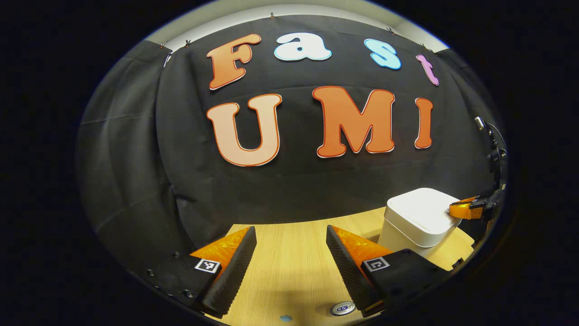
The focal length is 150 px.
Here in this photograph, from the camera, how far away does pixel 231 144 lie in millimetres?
562

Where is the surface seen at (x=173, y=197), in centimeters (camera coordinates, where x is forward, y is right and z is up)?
(46.3, -50.5, -14.9)

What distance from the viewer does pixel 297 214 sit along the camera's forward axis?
0.635 meters

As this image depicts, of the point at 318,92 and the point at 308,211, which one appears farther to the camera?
the point at 308,211

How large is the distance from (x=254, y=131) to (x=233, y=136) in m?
0.095

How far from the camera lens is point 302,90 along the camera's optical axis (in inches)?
19.33

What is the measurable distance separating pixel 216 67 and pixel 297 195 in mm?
774

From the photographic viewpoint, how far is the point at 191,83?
46.6 centimetres

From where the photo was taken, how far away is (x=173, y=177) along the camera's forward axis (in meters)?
0.478

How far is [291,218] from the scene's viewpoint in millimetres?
643

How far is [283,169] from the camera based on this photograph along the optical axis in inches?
22.94

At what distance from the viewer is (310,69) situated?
18.24 inches

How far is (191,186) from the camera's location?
534 mm

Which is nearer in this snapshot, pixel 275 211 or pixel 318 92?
pixel 318 92

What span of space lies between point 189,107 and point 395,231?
0.900 metres

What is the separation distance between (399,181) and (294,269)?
656 millimetres

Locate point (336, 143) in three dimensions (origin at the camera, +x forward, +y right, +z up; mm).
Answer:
(544, 183, 103)

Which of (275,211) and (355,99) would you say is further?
(275,211)

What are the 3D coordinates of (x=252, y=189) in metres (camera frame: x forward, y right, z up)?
(0.610, -0.165, -0.113)

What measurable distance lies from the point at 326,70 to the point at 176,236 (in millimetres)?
1000

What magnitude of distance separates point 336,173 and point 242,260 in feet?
1.791
